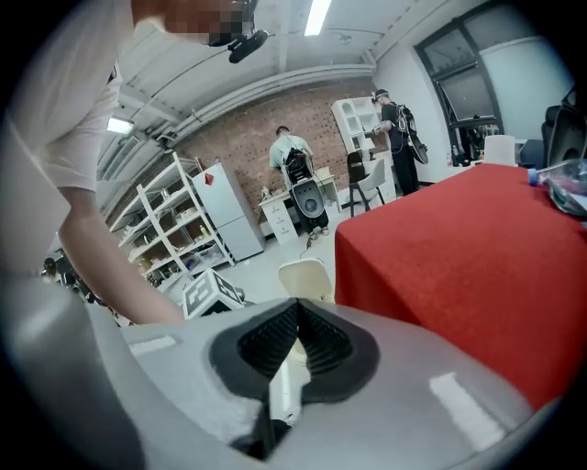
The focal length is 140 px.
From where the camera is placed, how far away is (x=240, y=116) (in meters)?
1.958

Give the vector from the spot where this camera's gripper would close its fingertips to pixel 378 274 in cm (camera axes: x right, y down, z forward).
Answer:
(9.1, -0.6, 2.4)

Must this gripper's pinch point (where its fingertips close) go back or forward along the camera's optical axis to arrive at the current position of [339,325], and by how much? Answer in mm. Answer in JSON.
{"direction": "back", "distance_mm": 31}

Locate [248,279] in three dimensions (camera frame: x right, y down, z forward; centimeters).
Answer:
(-63.3, 63.4, 165.0)

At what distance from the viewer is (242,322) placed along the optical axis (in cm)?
7.5

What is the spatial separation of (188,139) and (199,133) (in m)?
0.257

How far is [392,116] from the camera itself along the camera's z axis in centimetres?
135.1

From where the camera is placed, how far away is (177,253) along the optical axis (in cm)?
194.1

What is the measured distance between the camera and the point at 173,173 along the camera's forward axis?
5.772 feet

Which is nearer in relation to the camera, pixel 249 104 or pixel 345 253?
pixel 345 253

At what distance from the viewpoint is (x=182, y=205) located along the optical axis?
2.256 meters

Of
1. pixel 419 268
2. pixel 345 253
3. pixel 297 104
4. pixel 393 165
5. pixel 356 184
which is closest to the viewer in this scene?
pixel 419 268

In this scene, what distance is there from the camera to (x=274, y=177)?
2404mm

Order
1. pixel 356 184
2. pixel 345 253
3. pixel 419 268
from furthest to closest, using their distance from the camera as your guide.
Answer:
pixel 356 184 > pixel 345 253 > pixel 419 268

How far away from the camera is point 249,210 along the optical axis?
7.613 ft

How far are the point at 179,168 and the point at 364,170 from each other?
9.349ft

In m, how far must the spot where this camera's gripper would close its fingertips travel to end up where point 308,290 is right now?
0.490

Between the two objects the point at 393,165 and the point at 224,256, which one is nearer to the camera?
the point at 393,165

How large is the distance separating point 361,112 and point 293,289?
116.57 inches

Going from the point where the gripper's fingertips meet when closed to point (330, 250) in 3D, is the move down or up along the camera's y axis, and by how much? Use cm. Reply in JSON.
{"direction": "down", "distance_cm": 19.0}

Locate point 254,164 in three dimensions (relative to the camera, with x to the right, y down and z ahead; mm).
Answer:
(-776, -1148, 2289)

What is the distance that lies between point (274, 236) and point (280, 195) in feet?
3.167

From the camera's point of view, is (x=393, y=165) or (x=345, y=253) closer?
(x=345, y=253)

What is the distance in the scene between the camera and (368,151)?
6.672 feet

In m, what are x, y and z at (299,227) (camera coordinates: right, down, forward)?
(0.024, -0.042, 2.617)

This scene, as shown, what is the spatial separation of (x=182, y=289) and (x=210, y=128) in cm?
277.4

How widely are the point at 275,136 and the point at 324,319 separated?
2720 mm
